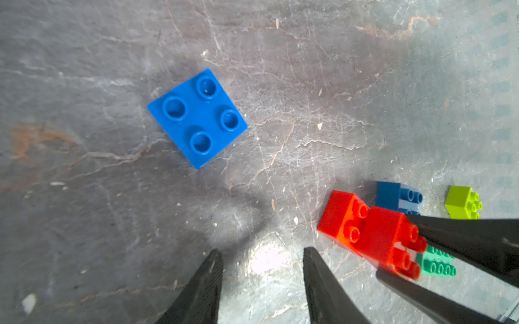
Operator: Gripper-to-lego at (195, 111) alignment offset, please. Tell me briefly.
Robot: 29 mm left and 69 mm up, roughly.
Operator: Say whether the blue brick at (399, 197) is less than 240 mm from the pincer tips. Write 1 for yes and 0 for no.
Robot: 1
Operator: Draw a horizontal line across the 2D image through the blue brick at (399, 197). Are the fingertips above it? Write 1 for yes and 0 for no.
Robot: 0.
